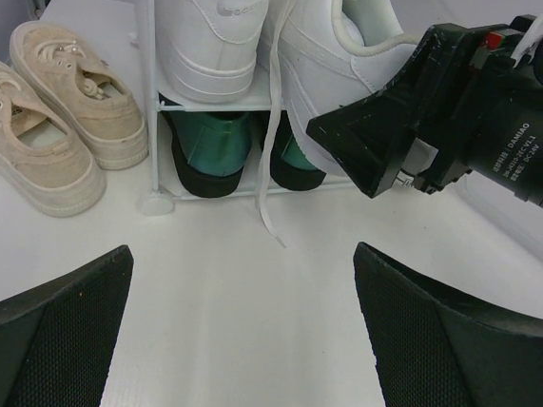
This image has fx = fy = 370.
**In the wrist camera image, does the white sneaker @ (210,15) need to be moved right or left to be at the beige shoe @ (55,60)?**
Left.

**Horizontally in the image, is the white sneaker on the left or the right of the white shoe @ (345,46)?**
Left.

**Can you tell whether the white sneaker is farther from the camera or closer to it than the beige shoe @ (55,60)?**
Closer.

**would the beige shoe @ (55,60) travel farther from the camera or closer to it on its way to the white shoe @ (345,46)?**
Closer.

